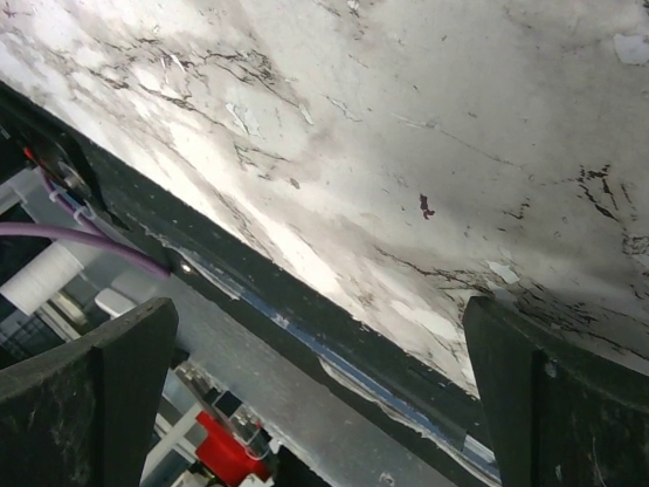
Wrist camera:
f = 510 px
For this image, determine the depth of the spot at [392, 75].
11 cm

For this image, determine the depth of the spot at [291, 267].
23 cm

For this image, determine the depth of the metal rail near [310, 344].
28 cm

